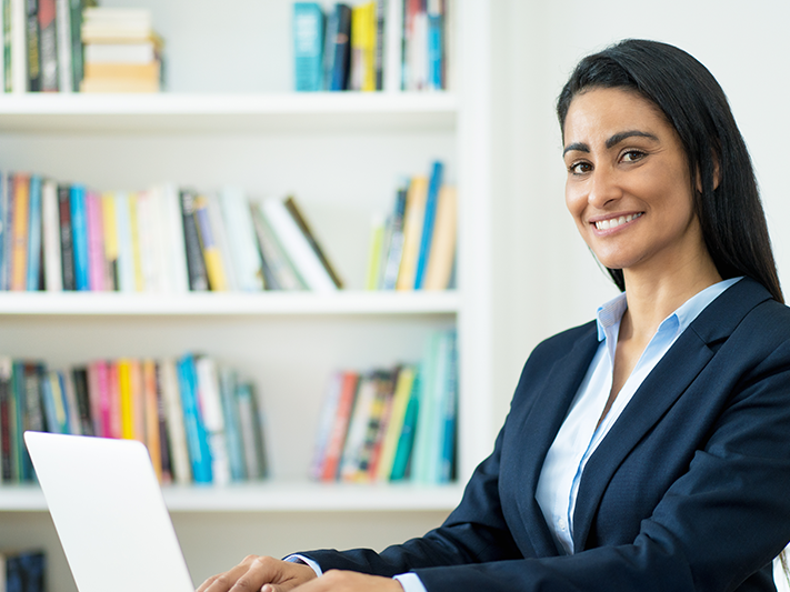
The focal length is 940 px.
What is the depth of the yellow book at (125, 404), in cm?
238.5
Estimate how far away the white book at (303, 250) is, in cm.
236.7
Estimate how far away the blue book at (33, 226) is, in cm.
235.9
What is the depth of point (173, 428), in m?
2.36
